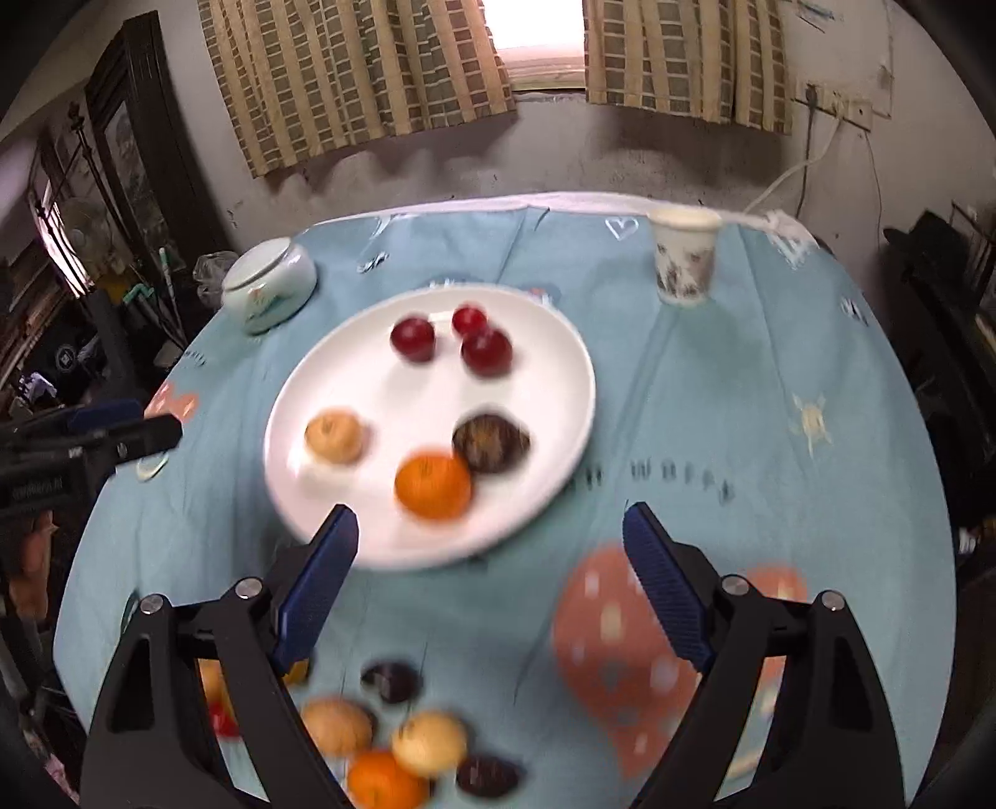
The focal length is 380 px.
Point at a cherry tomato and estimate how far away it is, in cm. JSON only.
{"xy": [413, 335], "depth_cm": 30.3}
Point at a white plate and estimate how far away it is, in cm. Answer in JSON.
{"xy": [409, 408], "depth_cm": 29.7}
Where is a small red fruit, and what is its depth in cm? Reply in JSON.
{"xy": [468, 318], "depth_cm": 31.0}
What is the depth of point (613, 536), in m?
0.210
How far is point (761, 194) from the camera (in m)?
0.695
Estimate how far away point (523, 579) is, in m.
0.205
